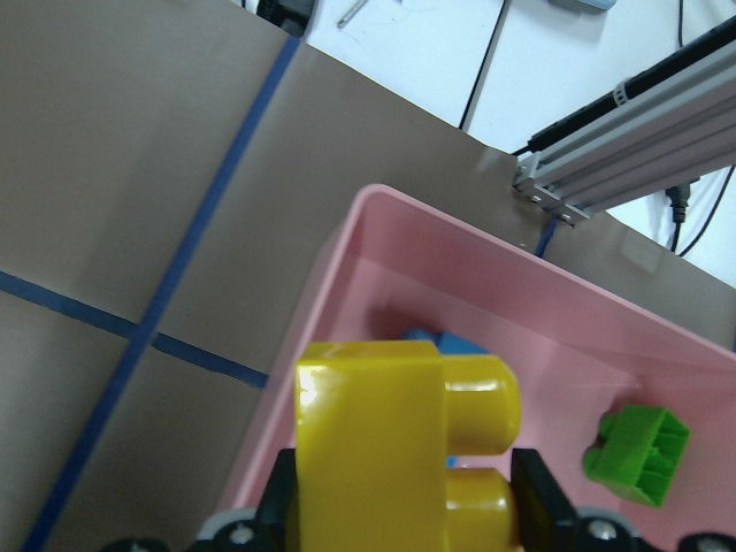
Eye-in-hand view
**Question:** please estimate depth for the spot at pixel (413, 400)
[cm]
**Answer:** The picture puts the spot at pixel (413, 400) at a depth of 13.7 cm.

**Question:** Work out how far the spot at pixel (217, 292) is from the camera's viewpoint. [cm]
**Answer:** From the lens, the spot at pixel (217, 292) is about 34.5 cm away.

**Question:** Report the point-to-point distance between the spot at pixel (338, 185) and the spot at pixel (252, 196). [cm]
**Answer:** As the crow flies, the spot at pixel (338, 185) to the spot at pixel (252, 196) is 6.3 cm.

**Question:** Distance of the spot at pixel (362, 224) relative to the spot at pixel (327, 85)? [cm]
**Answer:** Going straight from the spot at pixel (327, 85) to the spot at pixel (362, 224) covers 13.1 cm.

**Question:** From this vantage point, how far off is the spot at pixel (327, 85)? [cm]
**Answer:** Seen from the camera, the spot at pixel (327, 85) lies at a depth of 39.3 cm.

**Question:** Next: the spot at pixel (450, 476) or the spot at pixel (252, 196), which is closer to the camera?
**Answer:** In this photo, of the spot at pixel (450, 476) and the spot at pixel (252, 196), the one closer to the camera is the spot at pixel (450, 476).

